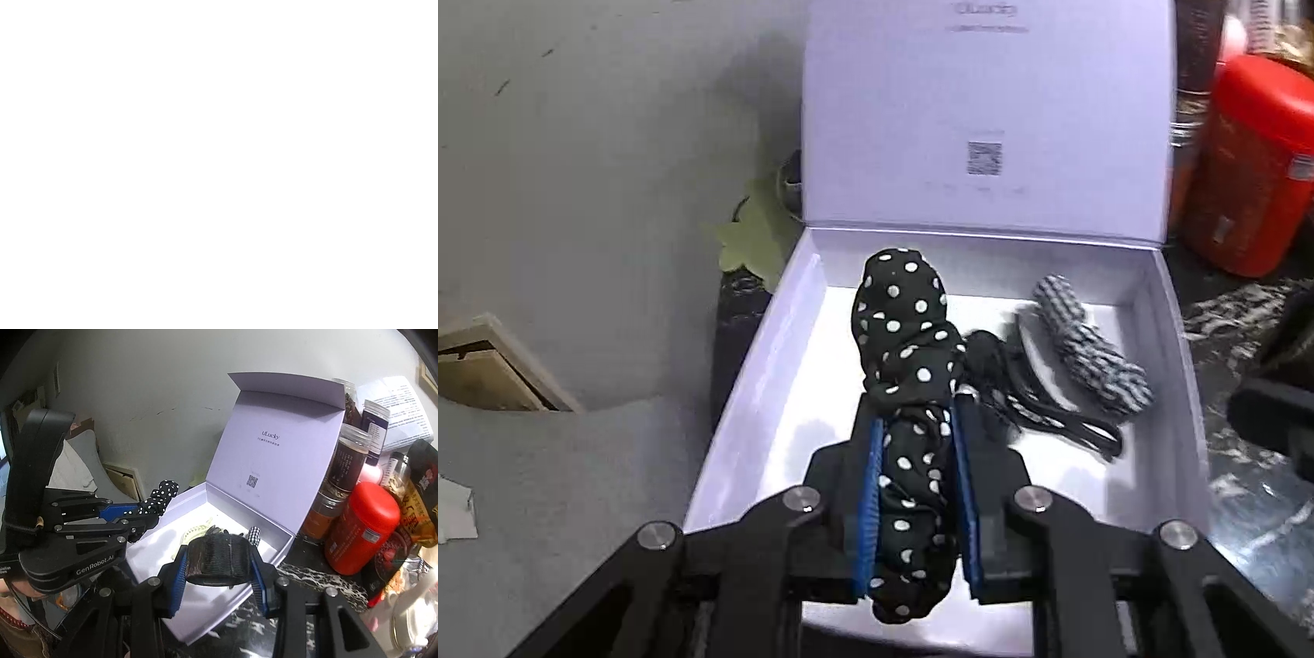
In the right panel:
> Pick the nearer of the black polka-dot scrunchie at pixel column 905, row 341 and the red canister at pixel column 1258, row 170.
the black polka-dot scrunchie
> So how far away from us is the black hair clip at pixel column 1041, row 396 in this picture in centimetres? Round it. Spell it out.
twenty-five centimetres
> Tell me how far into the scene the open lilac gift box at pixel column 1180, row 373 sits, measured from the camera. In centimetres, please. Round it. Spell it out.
twenty-one centimetres
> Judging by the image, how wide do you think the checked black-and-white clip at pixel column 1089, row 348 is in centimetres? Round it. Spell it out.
three centimetres
